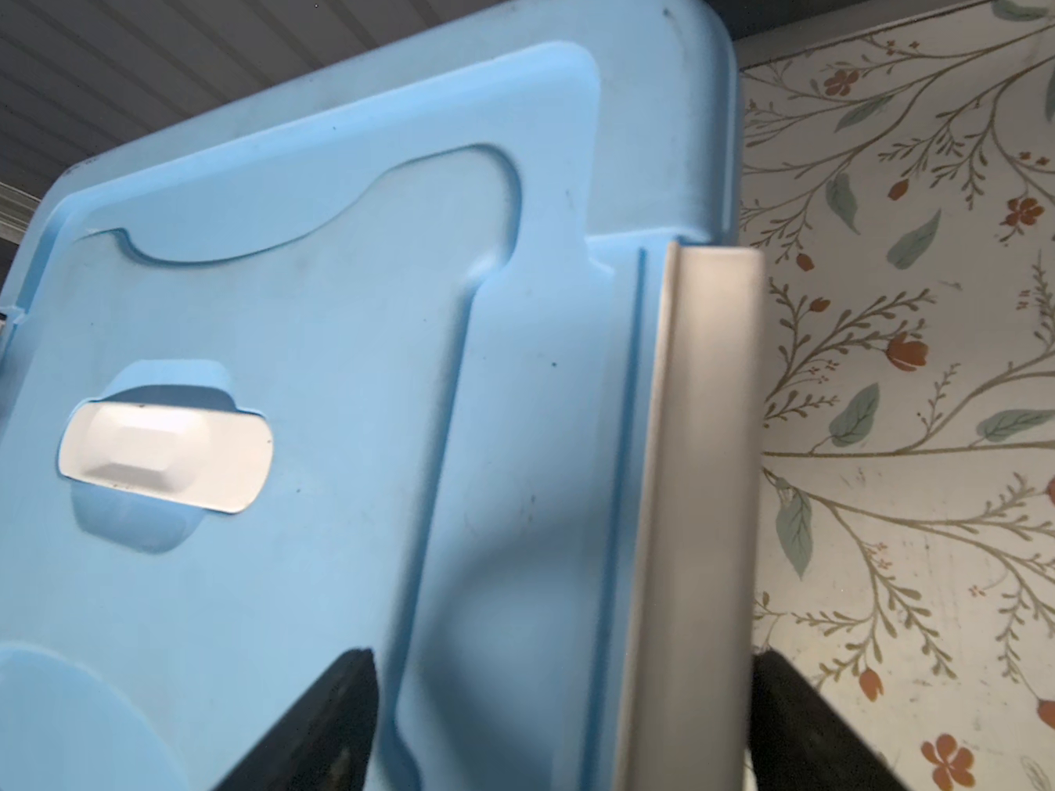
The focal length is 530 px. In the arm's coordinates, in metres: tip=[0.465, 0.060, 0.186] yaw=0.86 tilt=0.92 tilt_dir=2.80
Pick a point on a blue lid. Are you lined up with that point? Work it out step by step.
Blue lid: pixel (366, 260)
Where the gripper would land, going straight down: (554, 680)
Offset right in the picture ≈ -0.047 m
Offset up in the picture ≈ 0.089 m
Picture right, in the arm's axes = (cos(yaw), sin(yaw)) = (cos(0.86), sin(0.86)) = (0.652, 0.758)
Picture up, in the arm's axes = (-sin(yaw), cos(yaw)) = (-0.758, 0.652)
Move = offset right × picture right + offset up × picture up = -0.047 × (0.652, 0.758) + 0.089 × (-0.758, 0.652) = (-0.098, 0.022) m
New position = tip + move = (0.465, 0.060) + (-0.098, 0.022) = (0.367, 0.082) m
Length of the move = √((-0.098)² + 0.022²) = 0.100 m
Lined up (within 0.02 m)? 0.100 ≥ 0.02, so no
